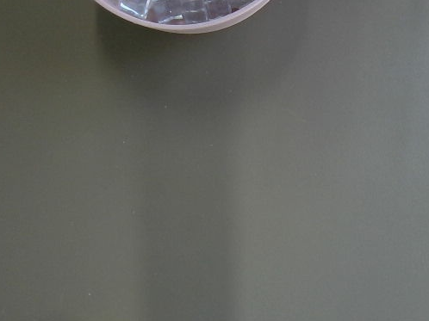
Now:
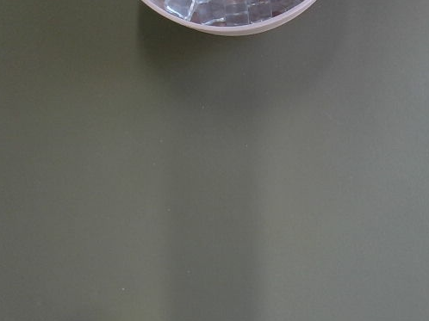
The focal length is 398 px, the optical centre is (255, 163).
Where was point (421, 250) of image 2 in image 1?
[387, 244]
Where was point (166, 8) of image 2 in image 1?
[120, 6]
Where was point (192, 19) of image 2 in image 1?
[148, 17]
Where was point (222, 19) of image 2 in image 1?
[180, 16]
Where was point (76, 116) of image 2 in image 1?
[34, 118]
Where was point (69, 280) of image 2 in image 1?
[33, 287]
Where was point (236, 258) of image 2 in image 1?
[203, 259]
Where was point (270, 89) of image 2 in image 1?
[233, 86]
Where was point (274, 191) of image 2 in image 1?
[240, 190]
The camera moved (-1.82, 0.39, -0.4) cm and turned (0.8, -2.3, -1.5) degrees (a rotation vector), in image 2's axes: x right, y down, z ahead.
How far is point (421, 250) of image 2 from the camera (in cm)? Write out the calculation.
Match in image 1: (387, 244)
Lens distortion: small
Without the rotation = (387, 244) rotated by (-0.8, 2.3, 1.5) degrees = (403, 255)
Disparity in x = 403 - 421 = -18 px
Pixels from centre = 403 - 255 = 148 px
Depth = (focal length * move right - pixels from centre * move ahead) / disparity = (398 * (-1.82) - 148 * (-0.4)) / (-18) = (-724.36 - (-59.2)) / (-18) = -665.16 / (-18) = 37.0 cm
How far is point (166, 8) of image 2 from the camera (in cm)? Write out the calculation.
Match in image 1: (120, 6)
Lens distortion: small
Without the rotation = (120, 6) rotated by (-0.8, 2.3, 1.5) degrees = (142, 11)
Disparity in x = 142 - 166 = -24 px
Pixels from centre = 142 - 255 = -113 px
Depth = (focal length * move right - pixels from centre * move ahead) / disparity = (398 * (-1.82) - (-113) * (-0.4)) / (-24) = (-724.36 - 45.2) / (-24) = -769.56 / (-24) = 32.1 cm
